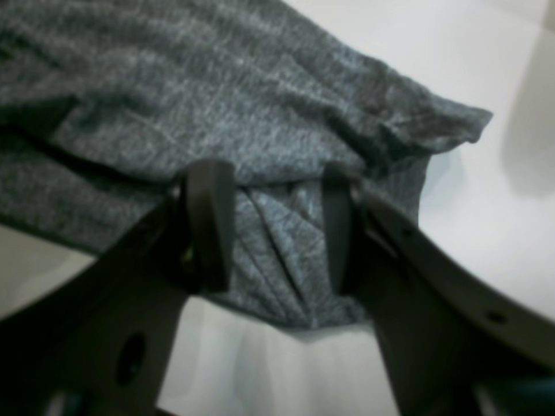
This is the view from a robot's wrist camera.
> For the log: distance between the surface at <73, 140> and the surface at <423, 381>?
0.171 m
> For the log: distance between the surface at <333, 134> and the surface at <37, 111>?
0.156 m
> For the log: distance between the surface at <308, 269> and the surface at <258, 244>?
0.032 m
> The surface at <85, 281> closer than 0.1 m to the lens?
Yes
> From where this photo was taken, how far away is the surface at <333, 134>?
0.196 m
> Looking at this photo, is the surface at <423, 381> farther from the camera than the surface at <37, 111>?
No
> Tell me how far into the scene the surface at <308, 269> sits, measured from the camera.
0.180 m
